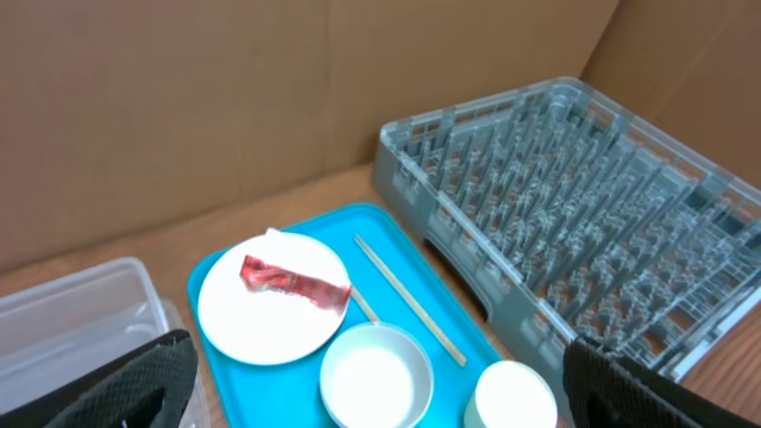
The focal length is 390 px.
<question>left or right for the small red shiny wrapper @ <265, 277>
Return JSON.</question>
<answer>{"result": "left"}</answer>
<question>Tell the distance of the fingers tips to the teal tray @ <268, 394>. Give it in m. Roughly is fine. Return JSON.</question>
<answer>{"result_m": 0.40}</answer>
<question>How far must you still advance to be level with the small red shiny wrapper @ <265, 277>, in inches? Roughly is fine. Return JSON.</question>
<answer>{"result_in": 12}</answer>
